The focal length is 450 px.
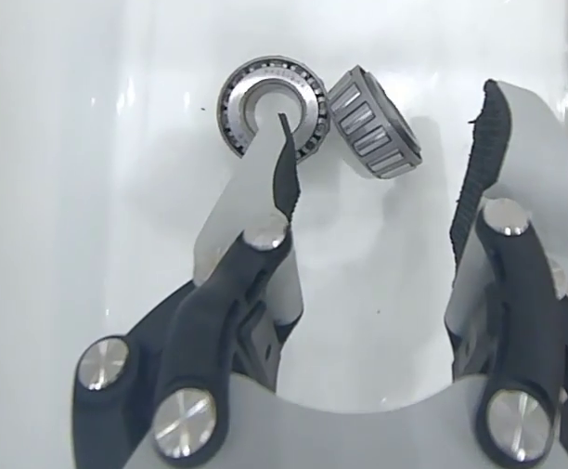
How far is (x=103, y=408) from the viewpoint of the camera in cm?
7.8

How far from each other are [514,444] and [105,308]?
156 millimetres

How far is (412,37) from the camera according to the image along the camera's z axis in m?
0.147

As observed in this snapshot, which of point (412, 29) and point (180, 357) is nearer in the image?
point (180, 357)

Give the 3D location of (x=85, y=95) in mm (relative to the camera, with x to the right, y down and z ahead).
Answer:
(-72, -50, 167)

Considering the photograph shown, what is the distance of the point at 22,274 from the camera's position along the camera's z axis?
18.2cm

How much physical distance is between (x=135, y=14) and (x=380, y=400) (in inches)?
6.63

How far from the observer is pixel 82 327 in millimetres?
185

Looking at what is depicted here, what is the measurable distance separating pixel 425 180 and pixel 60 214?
0.131 metres

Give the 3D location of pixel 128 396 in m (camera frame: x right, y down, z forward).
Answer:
(-0.023, 0.023, 0.079)

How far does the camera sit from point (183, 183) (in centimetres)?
17.1

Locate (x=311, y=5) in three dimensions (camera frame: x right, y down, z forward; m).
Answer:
(0.007, -0.083, 0.151)

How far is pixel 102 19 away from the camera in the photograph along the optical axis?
0.529ft

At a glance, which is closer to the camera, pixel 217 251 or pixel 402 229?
pixel 217 251

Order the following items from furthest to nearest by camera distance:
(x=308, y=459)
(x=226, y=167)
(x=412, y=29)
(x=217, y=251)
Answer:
(x=226, y=167) → (x=412, y=29) → (x=217, y=251) → (x=308, y=459)

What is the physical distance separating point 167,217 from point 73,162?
3.9 cm

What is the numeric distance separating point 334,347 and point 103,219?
9.5 cm

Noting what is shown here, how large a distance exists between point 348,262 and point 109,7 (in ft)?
0.419

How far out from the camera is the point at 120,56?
0.537 feet

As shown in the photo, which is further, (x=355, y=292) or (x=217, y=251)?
(x=355, y=292)

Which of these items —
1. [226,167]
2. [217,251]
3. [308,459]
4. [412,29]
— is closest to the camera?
[308,459]

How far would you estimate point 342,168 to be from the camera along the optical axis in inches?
6.37

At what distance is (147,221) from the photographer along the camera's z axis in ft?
0.574
